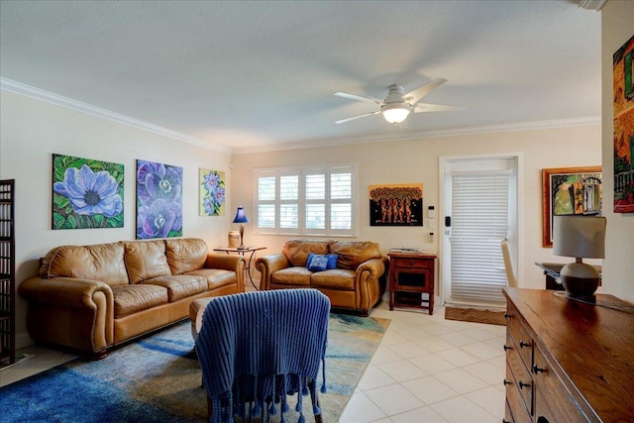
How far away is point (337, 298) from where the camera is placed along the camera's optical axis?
13.9ft

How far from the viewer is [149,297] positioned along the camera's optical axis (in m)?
3.31

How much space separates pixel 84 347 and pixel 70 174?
1794mm

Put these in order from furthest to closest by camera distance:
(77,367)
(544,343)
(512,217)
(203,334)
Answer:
(512,217) → (77,367) → (203,334) → (544,343)

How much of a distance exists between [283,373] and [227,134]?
3.97m

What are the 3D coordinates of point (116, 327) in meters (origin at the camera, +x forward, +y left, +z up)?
(2.99, 1.80, -1.04)

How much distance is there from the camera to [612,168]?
5.34ft

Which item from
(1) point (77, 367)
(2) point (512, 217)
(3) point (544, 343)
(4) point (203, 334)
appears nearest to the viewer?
(3) point (544, 343)

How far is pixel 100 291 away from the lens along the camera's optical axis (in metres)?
2.88

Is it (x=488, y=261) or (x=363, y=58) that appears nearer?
(x=363, y=58)

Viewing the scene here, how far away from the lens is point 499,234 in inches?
177

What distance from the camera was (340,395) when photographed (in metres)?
2.34

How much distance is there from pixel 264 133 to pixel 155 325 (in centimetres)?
288

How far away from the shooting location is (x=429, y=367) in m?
2.80

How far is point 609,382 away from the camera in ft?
2.56

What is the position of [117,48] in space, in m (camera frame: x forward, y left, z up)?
(2.41, 1.44, 1.18)

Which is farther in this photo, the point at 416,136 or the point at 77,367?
the point at 416,136

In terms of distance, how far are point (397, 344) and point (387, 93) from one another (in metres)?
2.45

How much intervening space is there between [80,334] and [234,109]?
263 cm

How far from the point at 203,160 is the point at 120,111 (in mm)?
1641

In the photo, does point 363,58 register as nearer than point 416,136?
Yes

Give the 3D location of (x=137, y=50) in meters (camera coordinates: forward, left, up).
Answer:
(2.44, 1.32, 1.18)

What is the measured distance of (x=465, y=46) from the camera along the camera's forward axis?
7.73 ft
